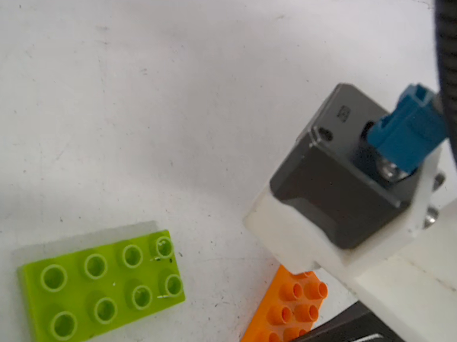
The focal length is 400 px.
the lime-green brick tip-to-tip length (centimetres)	6
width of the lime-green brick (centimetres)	3
